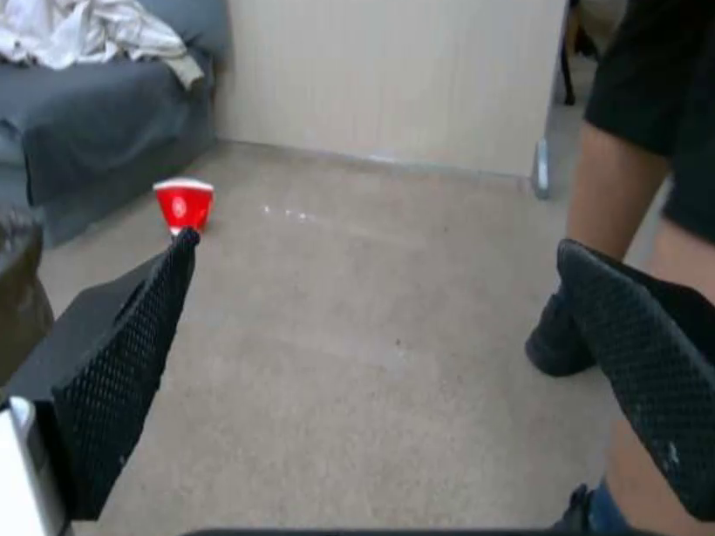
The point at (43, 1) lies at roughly 117.8 cm from the camera.
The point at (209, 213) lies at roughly 119.7 cm from the camera.
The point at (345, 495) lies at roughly 57.0 cm from the camera.
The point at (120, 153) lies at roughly 113.4 cm from the camera.
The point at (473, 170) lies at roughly 146.3 cm from the camera.
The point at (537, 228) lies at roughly 115.7 cm from the camera.
